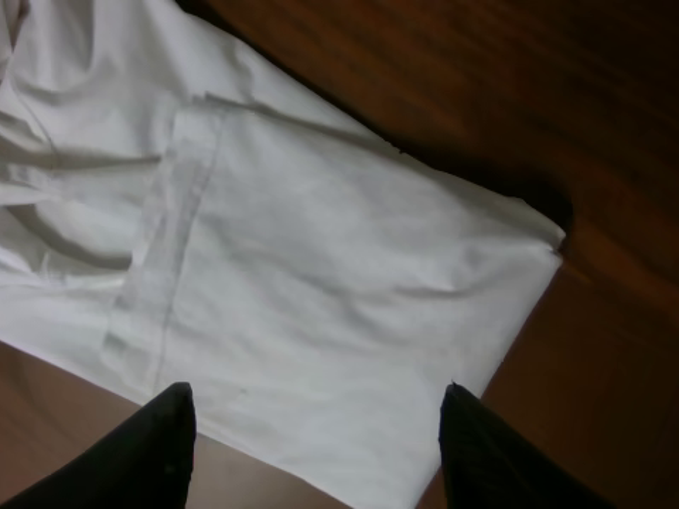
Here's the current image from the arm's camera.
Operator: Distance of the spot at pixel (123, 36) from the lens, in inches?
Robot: 9.1 inches
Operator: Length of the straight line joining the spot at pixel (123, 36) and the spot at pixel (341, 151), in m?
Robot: 0.129 meters
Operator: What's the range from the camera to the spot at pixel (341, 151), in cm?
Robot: 23.0 centimeters
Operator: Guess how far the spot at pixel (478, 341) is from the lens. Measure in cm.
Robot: 24.2 centimeters
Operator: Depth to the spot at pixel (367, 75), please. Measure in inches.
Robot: 8.8 inches
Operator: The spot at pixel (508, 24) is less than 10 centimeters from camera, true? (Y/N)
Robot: N
